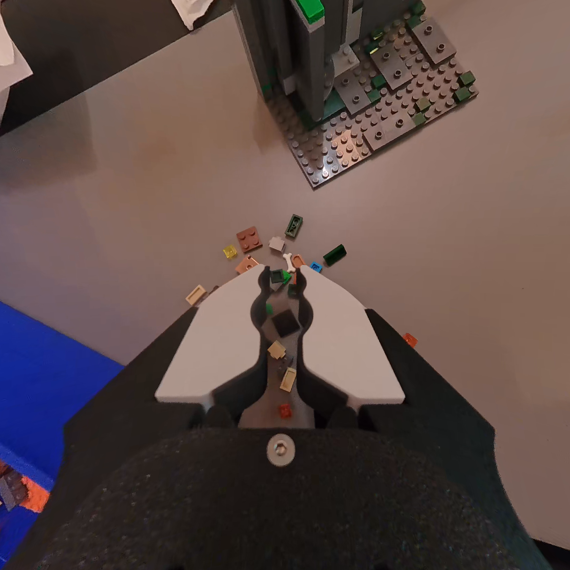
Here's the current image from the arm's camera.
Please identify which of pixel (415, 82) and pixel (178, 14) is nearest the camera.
That would be pixel (415, 82).
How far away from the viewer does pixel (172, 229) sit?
196 mm or so.
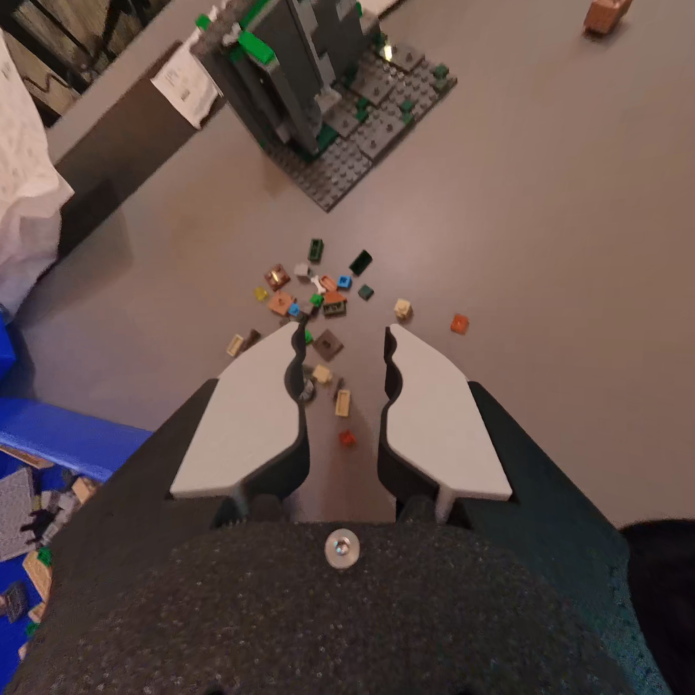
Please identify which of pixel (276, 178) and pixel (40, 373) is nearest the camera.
That would be pixel (276, 178).
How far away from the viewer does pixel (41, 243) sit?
273 mm or so.
